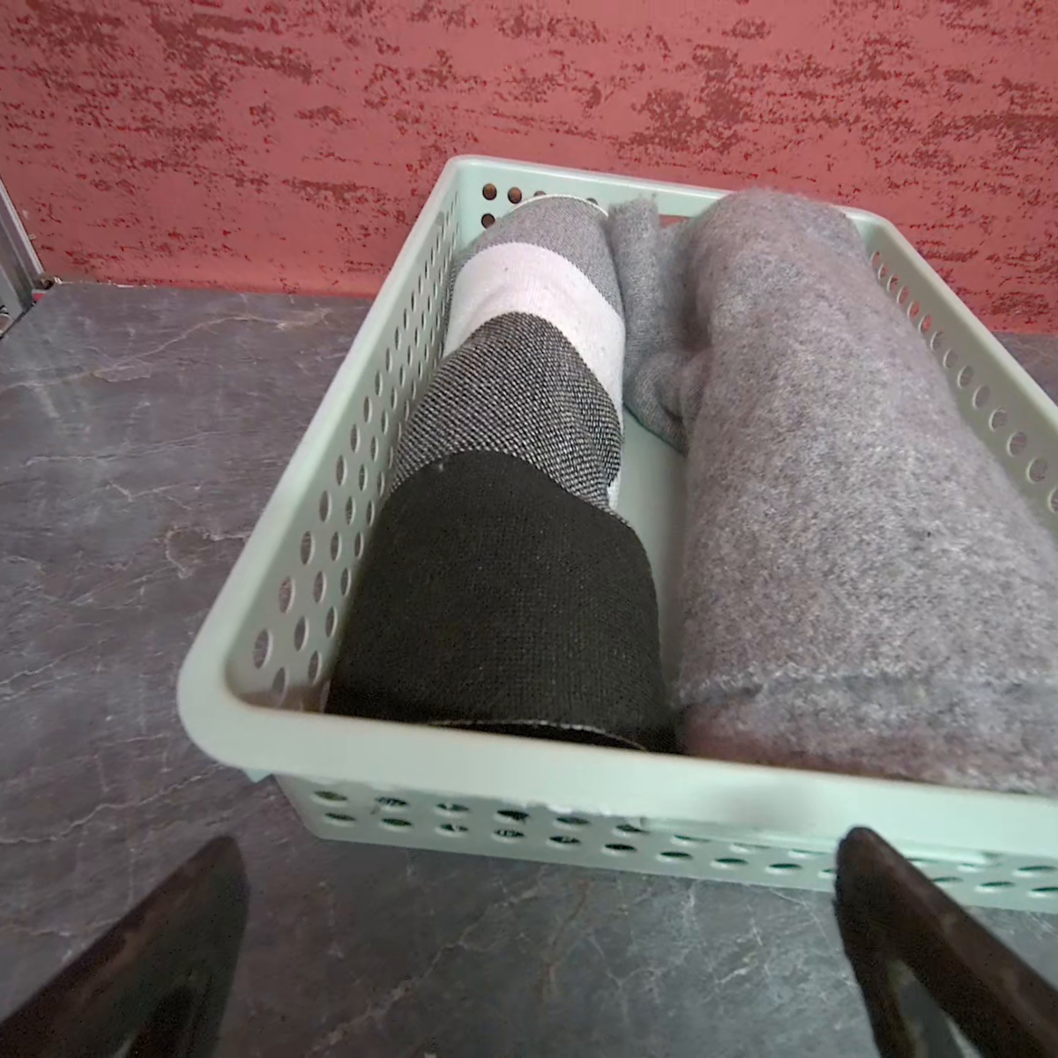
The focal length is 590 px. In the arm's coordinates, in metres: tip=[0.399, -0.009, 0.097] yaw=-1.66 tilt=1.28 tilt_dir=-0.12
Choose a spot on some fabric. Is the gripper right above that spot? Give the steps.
Fabric: pixel (503, 614)
Going straight down, the gripper lands at: (506, 987)
Error right in the image ≈ -0.008 m
Error up in the image ≈ 0.060 m
Image right, in the arm's axes = (cos(yaw), sin(yaw)) = (cos(-1.66), sin(-1.66)) = (-0.089, -0.996)
Image up, in the arm's axes = (-sin(yaw), cos(yaw)) = (0.996, -0.089)
Move = error right × image right + error up × image up = -0.008 × (-0.089, -0.996) + 0.060 × (0.996, -0.089) = (0.060, 0.003) m
Goal = tip + move = (0.399, -0.009) + (0.060, 0.003) = (0.459, -0.006) m
Length of the move = √(0.060² + 0.003²) = 0.060 m
Lined up (within 0.02 m)? 0.060 ≥ 0.02, so no
